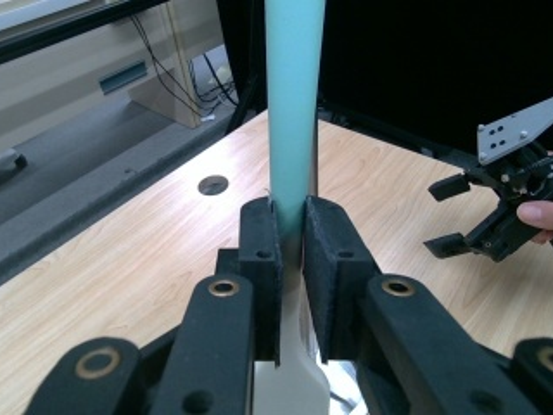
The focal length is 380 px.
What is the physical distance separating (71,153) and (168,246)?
1.447 meters

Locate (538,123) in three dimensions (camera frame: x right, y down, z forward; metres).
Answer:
(0.218, -0.070, 0.326)

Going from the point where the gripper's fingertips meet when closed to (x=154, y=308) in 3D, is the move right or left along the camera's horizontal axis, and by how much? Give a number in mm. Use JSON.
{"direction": "left", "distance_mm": 145}

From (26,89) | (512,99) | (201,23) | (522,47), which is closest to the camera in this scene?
(522,47)

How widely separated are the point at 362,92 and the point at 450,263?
31.79 inches

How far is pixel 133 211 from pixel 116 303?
158 mm

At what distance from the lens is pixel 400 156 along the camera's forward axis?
0.608 m

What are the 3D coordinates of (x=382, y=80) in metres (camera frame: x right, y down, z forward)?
(0.294, -0.355, 1.066)

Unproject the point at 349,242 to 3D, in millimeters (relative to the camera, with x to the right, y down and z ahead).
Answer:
(16, 8, 82)

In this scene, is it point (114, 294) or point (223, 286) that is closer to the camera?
point (223, 286)

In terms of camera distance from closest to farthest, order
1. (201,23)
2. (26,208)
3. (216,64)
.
(26,208) → (201,23) → (216,64)

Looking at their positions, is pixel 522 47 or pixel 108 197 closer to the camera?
pixel 522 47

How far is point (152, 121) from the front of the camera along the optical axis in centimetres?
181.6

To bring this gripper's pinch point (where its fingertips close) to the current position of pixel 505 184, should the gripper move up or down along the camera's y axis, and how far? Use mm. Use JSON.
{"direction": "up", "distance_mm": 29}

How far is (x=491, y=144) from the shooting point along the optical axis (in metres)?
0.350

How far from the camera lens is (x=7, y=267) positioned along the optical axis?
122.2 cm

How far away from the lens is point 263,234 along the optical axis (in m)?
0.085

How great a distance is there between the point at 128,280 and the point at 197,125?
4.577 feet

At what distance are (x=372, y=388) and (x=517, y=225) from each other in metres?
0.343

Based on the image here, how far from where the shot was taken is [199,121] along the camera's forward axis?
5.793 ft

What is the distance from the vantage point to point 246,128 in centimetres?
69.2

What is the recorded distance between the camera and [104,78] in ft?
4.421

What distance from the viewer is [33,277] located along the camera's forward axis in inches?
18.53

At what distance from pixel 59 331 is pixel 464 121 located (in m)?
0.973

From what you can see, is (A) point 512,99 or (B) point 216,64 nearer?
(A) point 512,99

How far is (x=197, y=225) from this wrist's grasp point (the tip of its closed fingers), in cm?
42.4

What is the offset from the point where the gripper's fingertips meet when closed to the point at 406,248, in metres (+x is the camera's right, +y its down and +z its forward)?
(0.159, 0.043, 0.363)
